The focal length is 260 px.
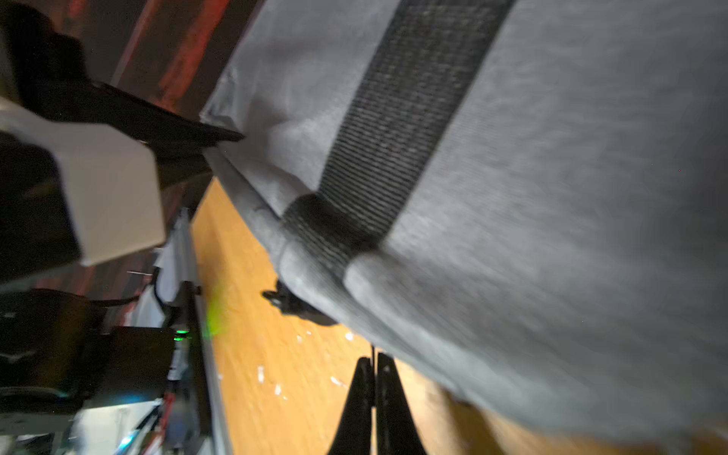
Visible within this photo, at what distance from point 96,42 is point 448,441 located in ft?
1.929

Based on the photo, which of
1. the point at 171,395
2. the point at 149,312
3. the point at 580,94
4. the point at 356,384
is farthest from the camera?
the point at 149,312

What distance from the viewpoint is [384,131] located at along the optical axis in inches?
3.08

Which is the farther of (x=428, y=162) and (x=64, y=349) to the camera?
(x=64, y=349)

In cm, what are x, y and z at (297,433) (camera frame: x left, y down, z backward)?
(4.0, 11.8, -15.6)

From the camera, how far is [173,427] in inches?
8.94

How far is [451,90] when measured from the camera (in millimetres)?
67

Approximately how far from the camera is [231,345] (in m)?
0.240

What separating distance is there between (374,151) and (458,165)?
0.027 m

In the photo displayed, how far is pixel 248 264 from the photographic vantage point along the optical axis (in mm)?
264

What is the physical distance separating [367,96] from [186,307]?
1.079 ft

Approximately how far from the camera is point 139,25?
14.87 inches

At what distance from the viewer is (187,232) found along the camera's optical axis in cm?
44.6

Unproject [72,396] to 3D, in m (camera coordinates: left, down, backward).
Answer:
(0.232, 0.127, -0.203)

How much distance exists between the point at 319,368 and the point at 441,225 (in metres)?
0.136

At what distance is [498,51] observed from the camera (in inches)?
2.39

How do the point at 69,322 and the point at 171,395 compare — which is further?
the point at 171,395
